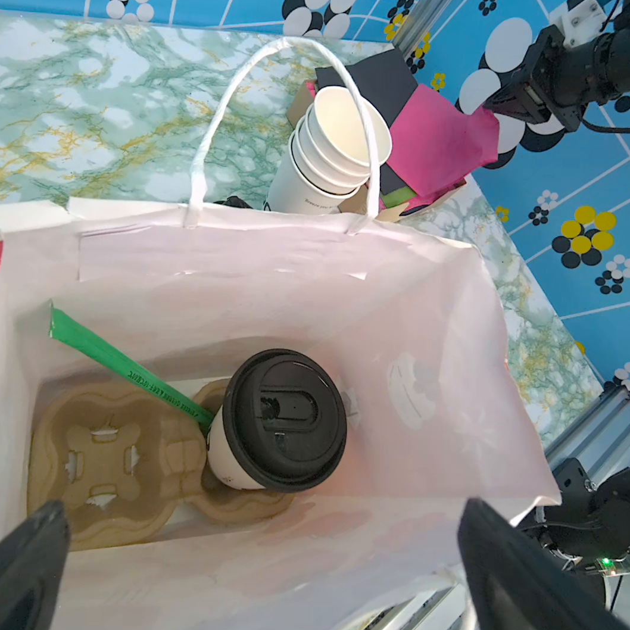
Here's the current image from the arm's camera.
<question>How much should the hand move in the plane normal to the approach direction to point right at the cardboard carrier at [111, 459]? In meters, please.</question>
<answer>0.120 meters to the left; 0.175 meters down</answer>
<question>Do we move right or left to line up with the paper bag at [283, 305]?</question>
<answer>right</answer>
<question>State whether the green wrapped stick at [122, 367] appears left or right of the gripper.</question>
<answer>left</answer>
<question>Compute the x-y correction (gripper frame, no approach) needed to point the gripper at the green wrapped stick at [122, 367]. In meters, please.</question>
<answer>0.075 meters to the left; 0.048 meters down</answer>
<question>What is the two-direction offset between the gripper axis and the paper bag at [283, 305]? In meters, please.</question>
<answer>0.017 meters to the right; 0.032 meters down</answer>
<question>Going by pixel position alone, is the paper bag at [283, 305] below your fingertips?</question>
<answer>no</answer>
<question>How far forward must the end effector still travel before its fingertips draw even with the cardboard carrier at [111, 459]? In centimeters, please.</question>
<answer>about 17.4 centimeters</answer>
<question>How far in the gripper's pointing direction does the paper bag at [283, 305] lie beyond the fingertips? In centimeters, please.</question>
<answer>about 15.9 centimeters</answer>
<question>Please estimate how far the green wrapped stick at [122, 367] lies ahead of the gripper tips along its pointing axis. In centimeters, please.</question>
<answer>about 12.1 centimeters</answer>
